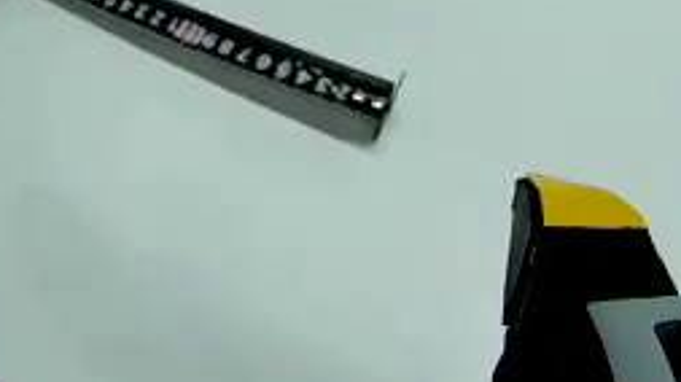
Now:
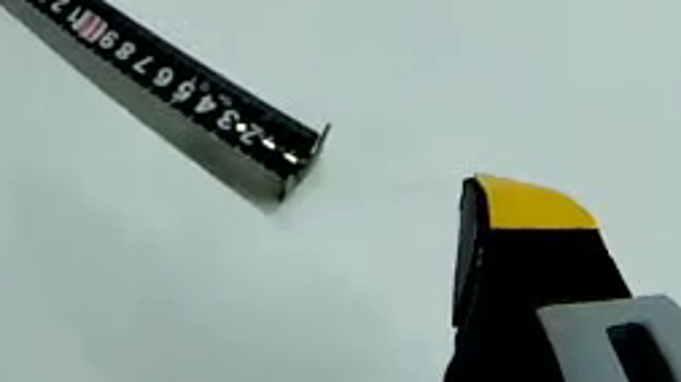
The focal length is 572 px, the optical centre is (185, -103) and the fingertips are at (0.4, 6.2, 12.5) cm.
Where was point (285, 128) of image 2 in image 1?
[368, 83]
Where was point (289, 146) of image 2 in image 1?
[375, 96]
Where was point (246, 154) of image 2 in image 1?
[345, 107]
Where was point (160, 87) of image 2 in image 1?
[262, 70]
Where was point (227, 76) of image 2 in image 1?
[315, 53]
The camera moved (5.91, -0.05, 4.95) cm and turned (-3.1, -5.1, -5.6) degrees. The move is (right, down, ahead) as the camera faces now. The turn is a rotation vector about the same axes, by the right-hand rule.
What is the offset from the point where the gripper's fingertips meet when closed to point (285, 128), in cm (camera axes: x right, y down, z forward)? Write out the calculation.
Match in image 1: (368, 83)
Lens distortion: too large to triangulate
Depth by eye ≈ 17.8 cm
Right of the camera ≈ 3.3 cm
Down from the camera ≈ 7.7 cm
From the fingertips = (right, down, depth) - fingertips = (3.3, 7.7, 17.8) - (0.4, 6.2, 12.5) = (2.9, 1.5, 5.3) cm
Between the fingers? no
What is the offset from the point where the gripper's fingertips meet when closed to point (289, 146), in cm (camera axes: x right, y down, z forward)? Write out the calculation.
Match in image 1: (375, 96)
Lens distortion: too large to triangulate
Depth by eye ≈ 17.3 cm
Right of the camera ≈ 3.4 cm
Down from the camera ≈ 8.2 cm
From the fingertips = (right, down, depth) - fingertips = (3.4, 8.2, 17.3) - (0.4, 6.2, 12.5) = (3.0, 2.0, 4.8) cm
Between the fingers? no
